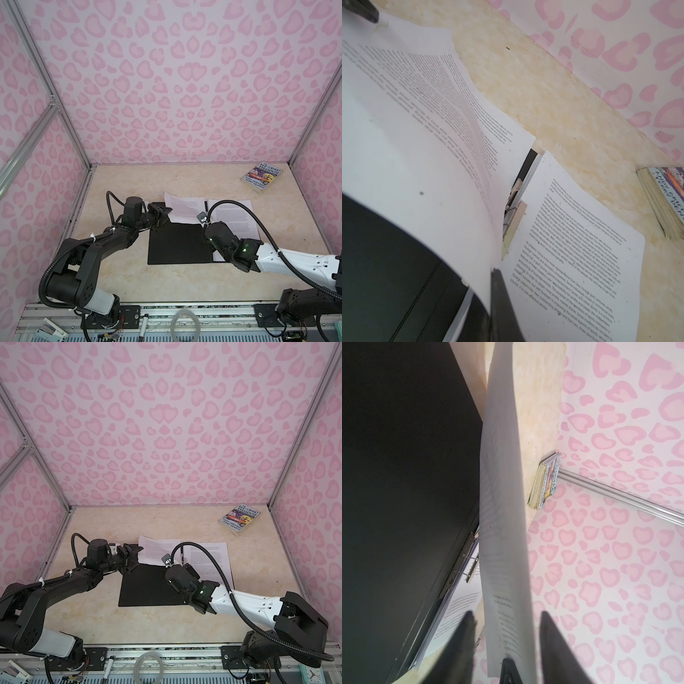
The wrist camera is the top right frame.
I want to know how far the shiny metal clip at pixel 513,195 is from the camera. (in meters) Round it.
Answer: About 0.26 meters.
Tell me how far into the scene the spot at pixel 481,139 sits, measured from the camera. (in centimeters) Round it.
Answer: About 27 centimeters.
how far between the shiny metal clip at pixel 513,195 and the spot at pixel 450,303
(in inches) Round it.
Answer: About 5 inches.
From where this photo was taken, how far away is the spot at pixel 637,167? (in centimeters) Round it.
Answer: About 43 centimeters.
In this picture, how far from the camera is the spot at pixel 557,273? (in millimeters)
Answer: About 247 millimeters.
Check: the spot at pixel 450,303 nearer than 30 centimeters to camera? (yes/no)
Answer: Yes.
